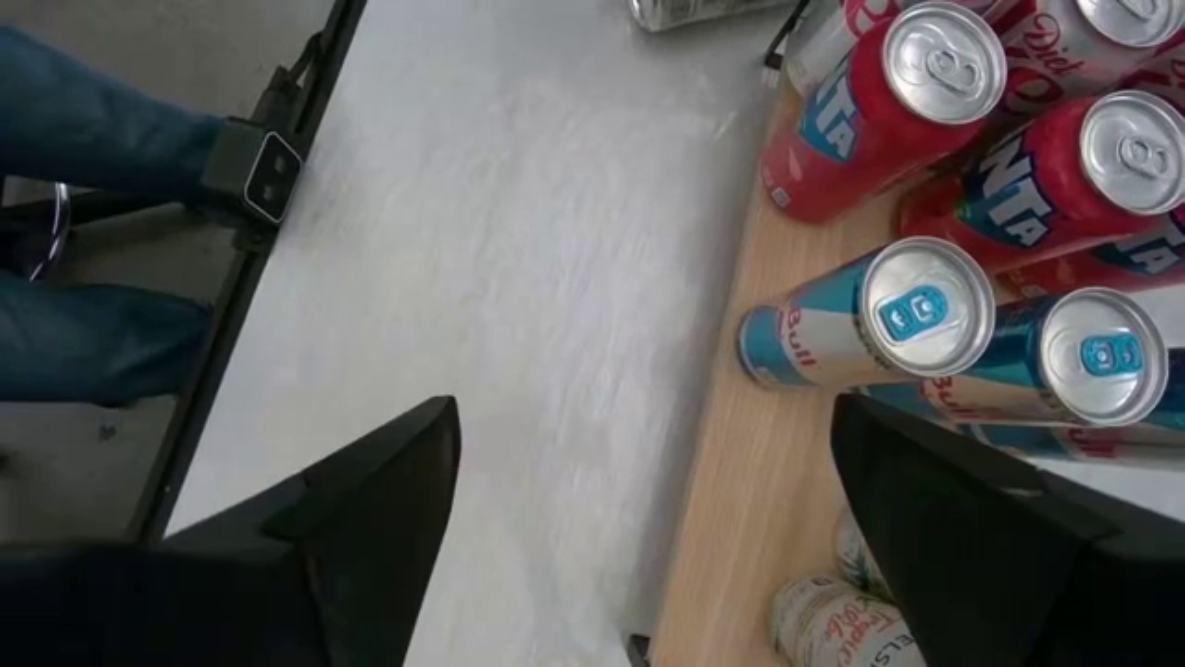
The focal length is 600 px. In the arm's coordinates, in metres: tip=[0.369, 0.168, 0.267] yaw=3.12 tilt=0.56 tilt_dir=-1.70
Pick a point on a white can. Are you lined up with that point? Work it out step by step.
White can: pixel (837, 629)
Going straight down, the gripper lands at: (574, 451)
Offset right in the picture ≈ 0.112 m
Offset up in the picture ≈ -0.079 m
Picture right, in the arm's axes = (cos(yaw), sin(yaw)) = (cos(3.12), sin(3.12)) = (-1.000, 0.022)
Picture up, in the arm's axes = (-sin(yaw), cos(yaw)) = (-0.022, -1.000)
Move = offset right × picture right + offset up × picture up = 0.112 × (-1.000, 0.022) + (-0.079) × (-0.022, -1.000) = (-0.110, 0.081) m
Goal = tip + move = (0.369, 0.168) + (-0.110, 0.081) = (0.259, 0.249) m
Distance to move = √((-0.110)² + 0.081²) = 0.137 m
Lined up (within 0.02 m)? 0.137 ≥ 0.02, so no
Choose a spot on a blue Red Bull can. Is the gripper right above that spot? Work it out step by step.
Blue Red Bull can: pixel (885, 323)
Going straight down, the gripper lands at: (574, 451)
Offset right in the picture ≈ 0.102 m
Offset up in the picture ≈ 0.043 m
Picture right, in the arm's axes = (cos(yaw), sin(yaw)) = (cos(3.12), sin(3.12)) = (-1.000, 0.022)
Picture up, in the arm's axes = (-sin(yaw), cos(yaw)) = (-0.022, -1.000)
Move = offset right × picture right + offset up × picture up = 0.102 × (-1.000, 0.022) + 0.043 × (-0.022, -1.000) = (-0.103, -0.041) m
Goal = tip + move = (0.369, 0.168) + (-0.103, -0.041) = (0.266, 0.127) m
Distance to move = √((-0.103)² + (-0.041)²) = 0.111 m
Lined up (within 0.02 m)? 0.111 ≥ 0.02, so no
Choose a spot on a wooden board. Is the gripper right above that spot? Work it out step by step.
Wooden board: pixel (763, 491)
Going straight down, the gripper lands at: (574, 451)
Offset right in the picture ≈ 0.103 m
Offset up in the picture ≈ -0.023 m
Picture right, in the arm's axes = (cos(yaw), sin(yaw)) = (cos(3.12), sin(3.12)) = (-1.000, 0.022)
Picture up, in the arm's axes = (-sin(yaw), cos(yaw)) = (-0.022, -1.000)
Move = offset right × picture right + offset up × picture up = 0.103 × (-1.000, 0.022) + (-0.023) × (-0.022, -1.000) = (-0.102, 0.025) m
Goal = tip + move = (0.369, 0.168) + (-0.102, 0.025) = (0.267, 0.193) m
Distance to move = √((-0.102)² + 0.025²) = 0.105 m
Lined up (within 0.02 m)? 0.105 ≥ 0.02, so no
